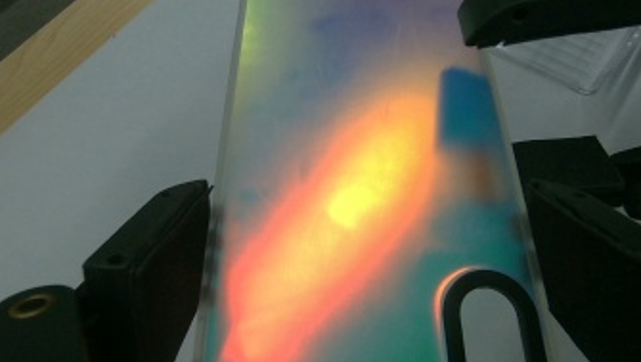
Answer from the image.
Distance of the spot at column 391, row 347 relative to the spot at column 64, row 198?
[1] 19.2 in
[2] 11.4 in
Answer: 2
Distance of the spot at column 207, row 75 relative to the spot at column 540, row 205?
[1] 16.2 in
[2] 11.4 in
[3] 8.0 in
Answer: 2
Distance of the spot at column 492, row 138 relative to the spot at column 525, row 58?
[1] 19.2 in
[2] 9.9 in
Answer: 2
The spot at column 406, row 240 or the spot at column 207, row 75: which one is farther away from the camera?
[1] the spot at column 406, row 240
[2] the spot at column 207, row 75
Answer: 2
How far from the camera would you say the spot at column 492, row 138 is?
[1] 1.8 in
[2] 1.3 in
[3] 3.6 in
[4] 2.5 in
Answer: 3
